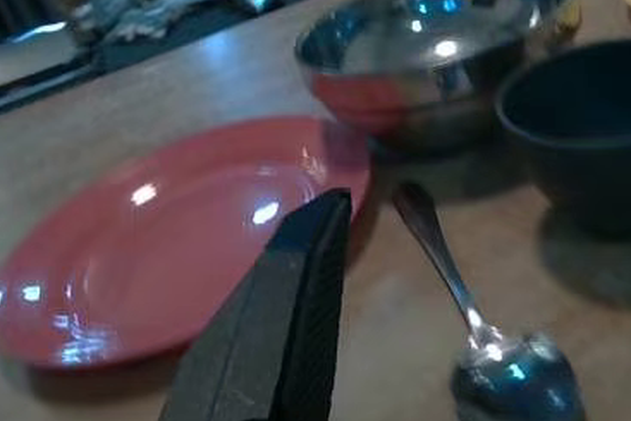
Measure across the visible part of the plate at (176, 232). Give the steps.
Physical size ≈ 20.8 cm
Edges: (17, 358), (320, 120)
Size in the image = √((320 − 17)² + (358 − 120)²) = 385 px
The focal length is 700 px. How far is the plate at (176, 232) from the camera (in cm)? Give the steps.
Depth = focal length × physical size / size in the image = 700 × 20.8 / 385 = 37.8 cm
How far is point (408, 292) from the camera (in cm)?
30.7
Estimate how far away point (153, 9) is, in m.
1.661
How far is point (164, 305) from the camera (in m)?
0.337
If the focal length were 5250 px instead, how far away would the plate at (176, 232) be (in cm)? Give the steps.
Depth = focal length × physical size / size in the image = 5250 × 20.8 / 385 = 283.6 cm
